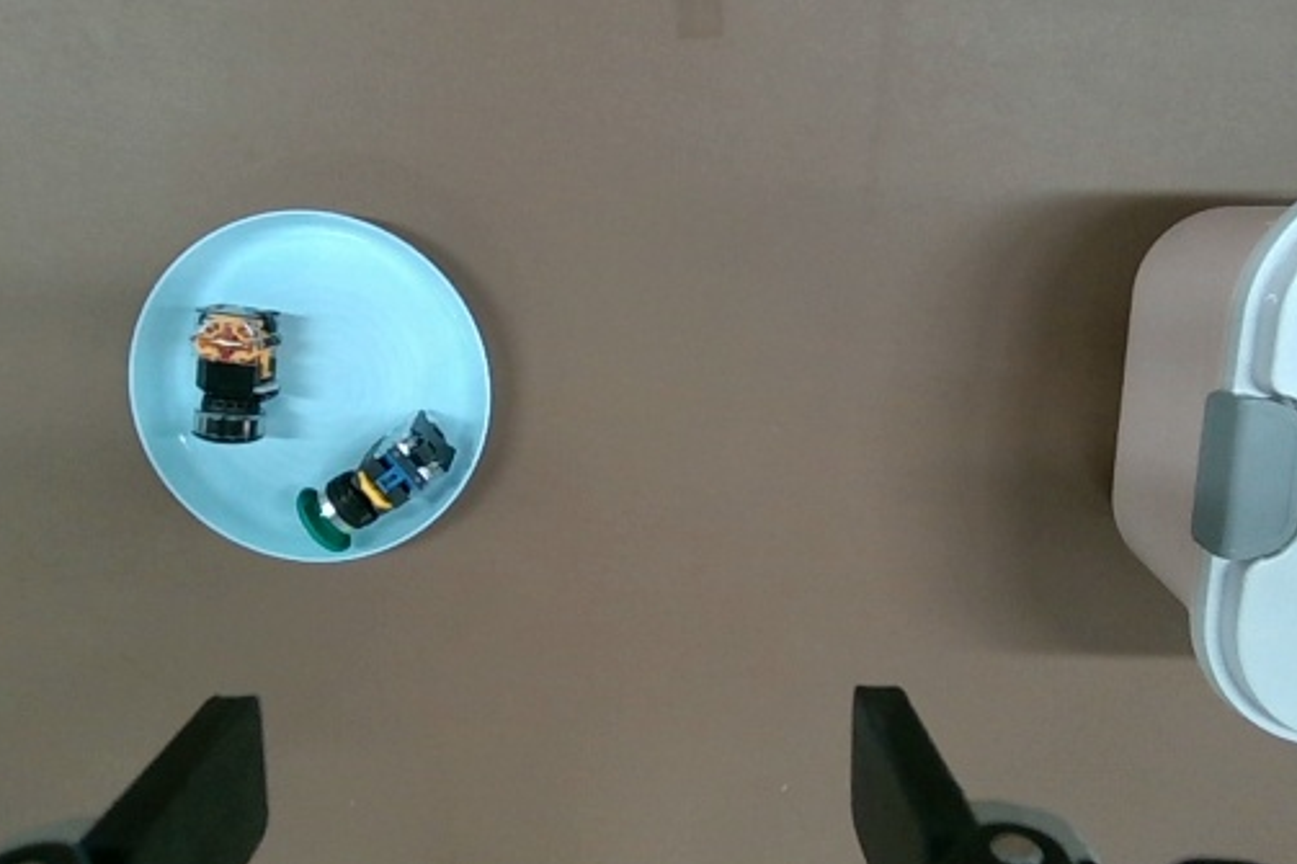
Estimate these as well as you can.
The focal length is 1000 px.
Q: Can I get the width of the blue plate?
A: 7.3 in
